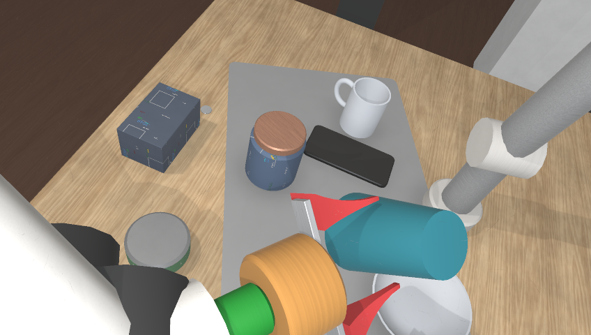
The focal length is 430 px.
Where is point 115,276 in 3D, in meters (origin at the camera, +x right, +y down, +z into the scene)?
(-0.110, 0.066, 0.264)

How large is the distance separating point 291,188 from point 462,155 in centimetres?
35.5

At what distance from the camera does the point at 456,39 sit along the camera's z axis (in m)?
2.600

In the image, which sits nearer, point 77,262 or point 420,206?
point 77,262

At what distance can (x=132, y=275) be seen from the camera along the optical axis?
0.880 feet

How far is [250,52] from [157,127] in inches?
12.59

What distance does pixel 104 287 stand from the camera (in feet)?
0.809

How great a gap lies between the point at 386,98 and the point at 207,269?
42.7cm

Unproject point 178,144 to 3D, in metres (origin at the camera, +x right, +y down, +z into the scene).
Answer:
(-0.186, -0.036, 0.691)

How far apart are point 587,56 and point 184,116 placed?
1.722 feet

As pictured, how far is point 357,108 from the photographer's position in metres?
0.756

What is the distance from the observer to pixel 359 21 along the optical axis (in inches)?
86.56

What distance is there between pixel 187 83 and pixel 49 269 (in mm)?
632

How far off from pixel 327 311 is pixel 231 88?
22.90 inches

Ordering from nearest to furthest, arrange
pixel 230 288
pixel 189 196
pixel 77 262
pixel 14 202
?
pixel 14 202, pixel 77 262, pixel 230 288, pixel 189 196

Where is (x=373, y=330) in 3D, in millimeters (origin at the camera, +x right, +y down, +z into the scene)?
(107, 224, 596)

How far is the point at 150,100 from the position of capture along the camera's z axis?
2.226 feet

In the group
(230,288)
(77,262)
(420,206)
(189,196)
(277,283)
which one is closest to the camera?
(77,262)

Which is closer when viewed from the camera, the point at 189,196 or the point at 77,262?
the point at 77,262

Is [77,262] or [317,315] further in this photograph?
[317,315]

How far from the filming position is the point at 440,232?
0.353 metres

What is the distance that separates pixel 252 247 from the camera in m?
0.634

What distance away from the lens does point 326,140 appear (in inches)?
30.57
